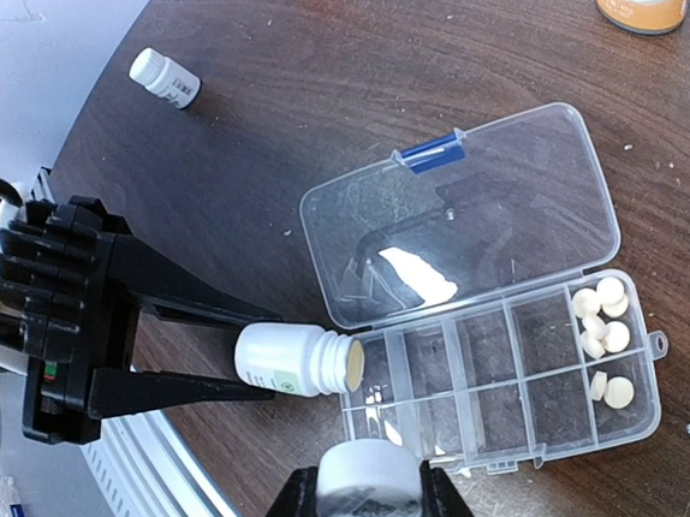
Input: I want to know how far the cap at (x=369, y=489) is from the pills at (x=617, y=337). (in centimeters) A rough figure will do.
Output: In the real scene, the cap at (x=369, y=489) and the pills at (x=617, y=337) are separated by 12 cm, point to point.
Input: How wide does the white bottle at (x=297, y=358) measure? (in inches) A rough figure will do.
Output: The span of the white bottle at (x=297, y=358) from edge to edge is 1 in.
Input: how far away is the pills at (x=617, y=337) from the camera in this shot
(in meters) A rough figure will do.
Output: Looking through the camera, the pills at (x=617, y=337) is about 0.14 m away.
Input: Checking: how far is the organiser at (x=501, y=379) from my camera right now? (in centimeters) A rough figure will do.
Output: The depth of the organiser at (x=501, y=379) is 16 cm.
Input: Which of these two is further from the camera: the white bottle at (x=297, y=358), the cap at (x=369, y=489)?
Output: Of the white bottle at (x=297, y=358) and the cap at (x=369, y=489), the one farther from the camera is the white bottle.
